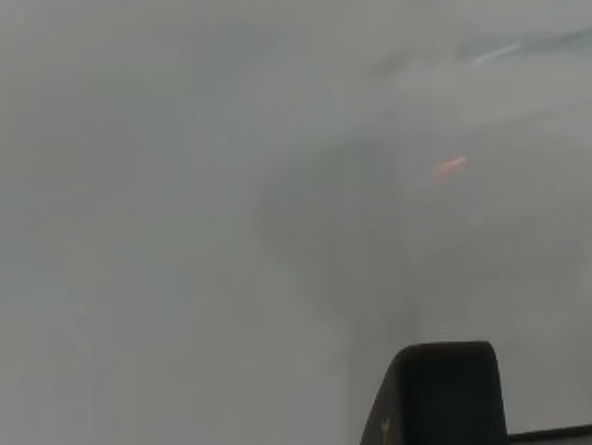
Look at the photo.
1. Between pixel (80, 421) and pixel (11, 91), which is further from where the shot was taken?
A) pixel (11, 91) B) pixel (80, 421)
A
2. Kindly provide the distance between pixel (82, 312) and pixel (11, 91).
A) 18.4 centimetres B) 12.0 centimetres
B
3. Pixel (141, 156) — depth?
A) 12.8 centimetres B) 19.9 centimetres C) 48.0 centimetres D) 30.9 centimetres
C
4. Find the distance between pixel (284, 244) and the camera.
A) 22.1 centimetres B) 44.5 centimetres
B
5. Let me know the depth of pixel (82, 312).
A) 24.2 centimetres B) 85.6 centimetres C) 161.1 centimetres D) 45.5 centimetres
D
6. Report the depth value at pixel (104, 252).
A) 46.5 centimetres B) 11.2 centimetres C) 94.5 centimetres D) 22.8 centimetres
A
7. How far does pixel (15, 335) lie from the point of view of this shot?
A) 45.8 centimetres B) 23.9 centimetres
A
